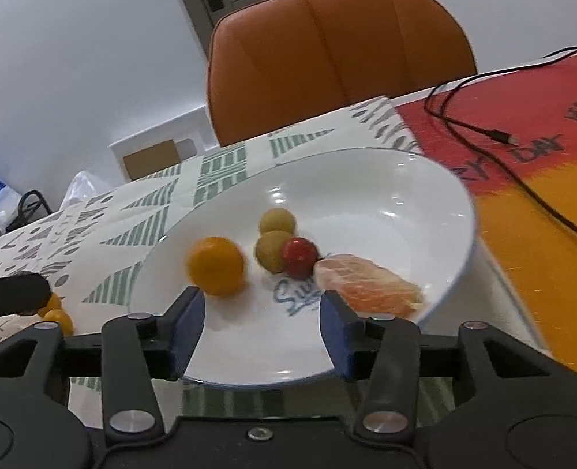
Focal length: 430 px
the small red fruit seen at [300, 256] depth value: 10 inches
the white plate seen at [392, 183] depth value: 11 inches
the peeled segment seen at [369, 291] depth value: 8 inches
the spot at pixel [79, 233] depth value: 18 inches
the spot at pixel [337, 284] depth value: 9 inches
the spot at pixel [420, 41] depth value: 27 inches
